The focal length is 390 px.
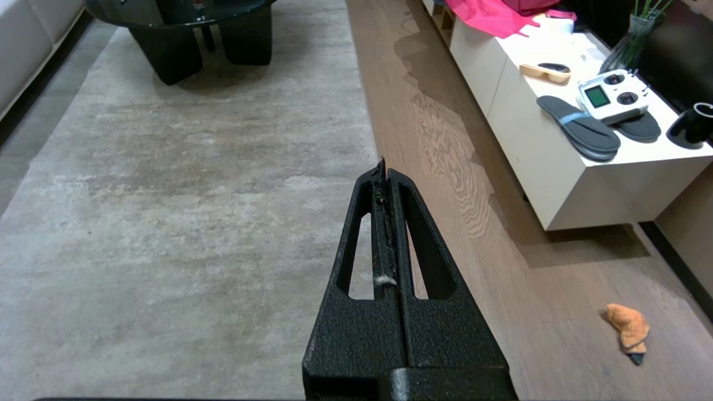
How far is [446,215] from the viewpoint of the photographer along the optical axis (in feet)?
4.66

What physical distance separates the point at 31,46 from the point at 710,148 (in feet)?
8.69

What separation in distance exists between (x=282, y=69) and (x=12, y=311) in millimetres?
1509

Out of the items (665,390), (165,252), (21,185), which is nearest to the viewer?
(665,390)

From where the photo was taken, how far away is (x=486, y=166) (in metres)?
1.59

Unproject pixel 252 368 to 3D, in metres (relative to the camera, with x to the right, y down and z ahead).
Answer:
(-0.288, 0.466, 1.056)

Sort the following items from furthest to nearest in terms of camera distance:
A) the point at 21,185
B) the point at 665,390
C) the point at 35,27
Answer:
1. the point at 35,27
2. the point at 21,185
3. the point at 665,390

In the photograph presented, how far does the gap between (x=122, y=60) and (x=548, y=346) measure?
93.59 inches

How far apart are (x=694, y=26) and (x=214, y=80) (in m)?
1.91

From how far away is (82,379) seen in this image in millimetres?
1034

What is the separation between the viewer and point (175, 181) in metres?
1.50

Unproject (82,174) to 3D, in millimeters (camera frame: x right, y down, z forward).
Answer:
(-1098, -103, 1519)

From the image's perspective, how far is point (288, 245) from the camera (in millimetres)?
1325

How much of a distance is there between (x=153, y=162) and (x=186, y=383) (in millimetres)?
923

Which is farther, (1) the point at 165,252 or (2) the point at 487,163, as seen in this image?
(2) the point at 487,163

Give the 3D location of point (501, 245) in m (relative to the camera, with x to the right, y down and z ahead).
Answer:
(0.501, 0.159, 1.338)

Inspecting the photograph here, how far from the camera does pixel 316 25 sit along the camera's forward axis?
2.35 metres

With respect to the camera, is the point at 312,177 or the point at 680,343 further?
the point at 312,177

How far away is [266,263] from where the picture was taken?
1.27m

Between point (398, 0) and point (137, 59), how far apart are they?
5.492ft

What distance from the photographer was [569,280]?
125.2cm

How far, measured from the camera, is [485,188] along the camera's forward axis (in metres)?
1.51
